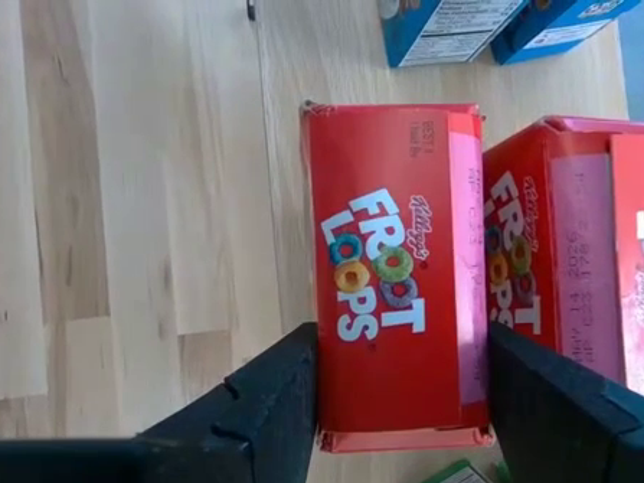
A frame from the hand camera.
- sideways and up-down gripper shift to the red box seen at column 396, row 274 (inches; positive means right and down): (-0.1, -0.8)
